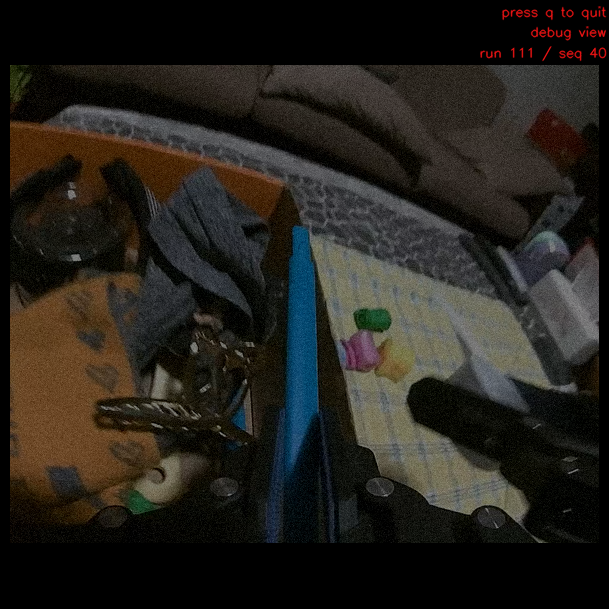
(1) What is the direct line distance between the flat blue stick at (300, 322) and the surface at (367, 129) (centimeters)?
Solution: It comes to 94.4 centimetres.
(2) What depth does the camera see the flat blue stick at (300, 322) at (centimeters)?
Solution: About 13.5 centimetres from the camera.
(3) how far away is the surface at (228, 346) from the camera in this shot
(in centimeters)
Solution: The surface at (228, 346) sits about 17.0 centimetres away.
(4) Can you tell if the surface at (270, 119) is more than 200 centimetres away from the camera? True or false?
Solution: false
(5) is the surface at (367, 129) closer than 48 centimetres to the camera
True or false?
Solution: false
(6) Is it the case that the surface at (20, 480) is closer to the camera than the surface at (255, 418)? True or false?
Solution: true
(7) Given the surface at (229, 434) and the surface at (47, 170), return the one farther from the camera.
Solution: The more distant is the surface at (47, 170).
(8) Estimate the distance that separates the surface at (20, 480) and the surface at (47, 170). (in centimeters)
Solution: Just about 18.9 centimetres.
